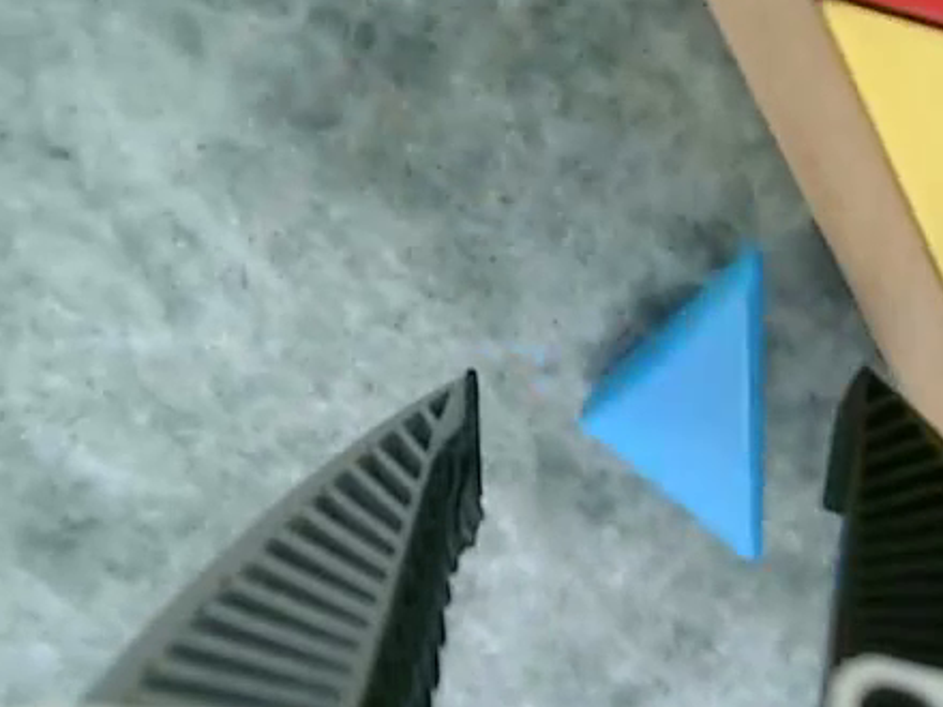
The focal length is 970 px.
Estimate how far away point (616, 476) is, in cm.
14.6
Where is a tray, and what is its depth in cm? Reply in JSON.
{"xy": [798, 88], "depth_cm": 11.6}
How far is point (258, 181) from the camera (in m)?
0.126
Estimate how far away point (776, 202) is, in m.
0.128
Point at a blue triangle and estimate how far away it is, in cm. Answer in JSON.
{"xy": [695, 401], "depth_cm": 12.6}
